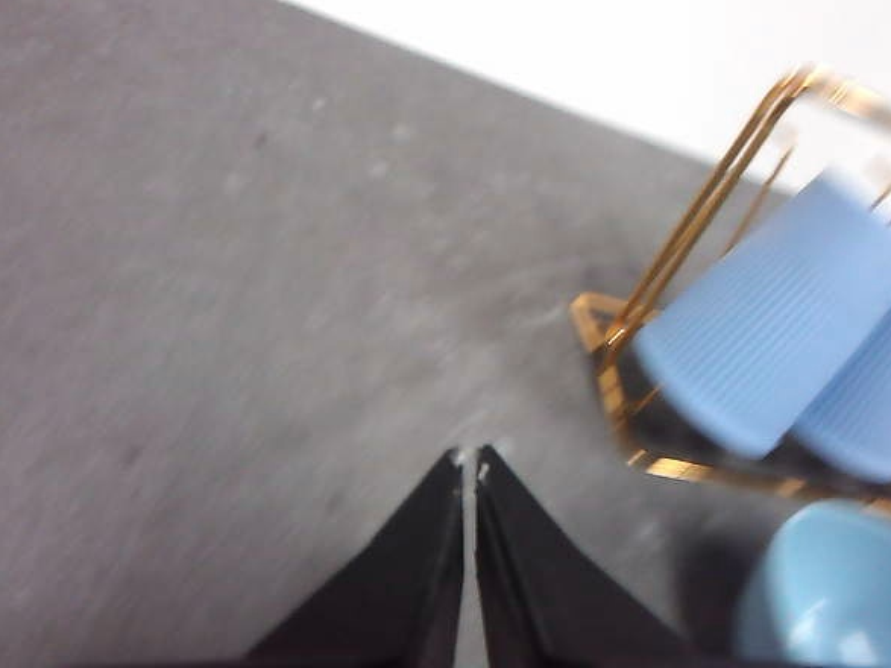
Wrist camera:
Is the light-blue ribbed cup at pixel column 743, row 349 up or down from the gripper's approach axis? down
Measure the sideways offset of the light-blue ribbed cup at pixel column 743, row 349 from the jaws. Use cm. right: 11.7
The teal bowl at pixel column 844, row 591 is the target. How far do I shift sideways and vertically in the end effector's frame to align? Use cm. right: 15.8, down: 14.7
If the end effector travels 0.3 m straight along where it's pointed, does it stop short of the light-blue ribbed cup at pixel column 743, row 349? no
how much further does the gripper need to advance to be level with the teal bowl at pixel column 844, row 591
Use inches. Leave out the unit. 5.0
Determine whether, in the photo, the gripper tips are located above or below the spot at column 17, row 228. below
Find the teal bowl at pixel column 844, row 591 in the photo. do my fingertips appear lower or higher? higher
